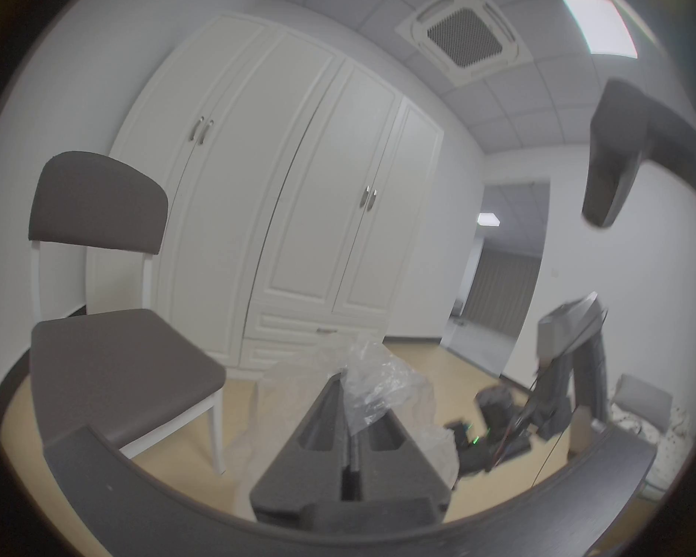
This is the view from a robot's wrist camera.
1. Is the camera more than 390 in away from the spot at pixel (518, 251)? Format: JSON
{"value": false}
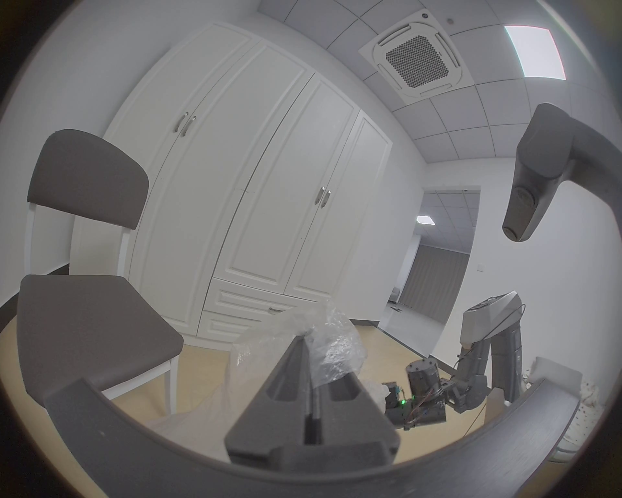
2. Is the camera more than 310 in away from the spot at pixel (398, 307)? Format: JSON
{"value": false}
